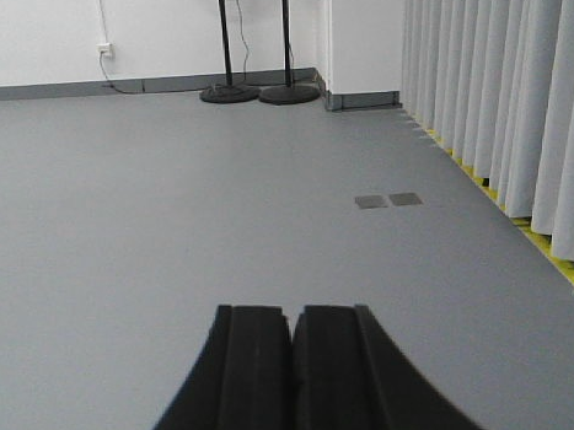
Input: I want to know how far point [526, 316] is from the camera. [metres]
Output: Approximately 1.669 metres
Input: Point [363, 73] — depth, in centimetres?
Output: Approximately 342.7 centimetres
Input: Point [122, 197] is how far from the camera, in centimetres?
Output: Approximately 253.4 centimetres
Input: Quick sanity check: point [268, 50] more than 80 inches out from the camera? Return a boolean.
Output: True
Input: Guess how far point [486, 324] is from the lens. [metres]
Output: Approximately 1.646 metres
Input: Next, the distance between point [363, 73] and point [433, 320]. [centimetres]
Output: Approximately 206.5 centimetres
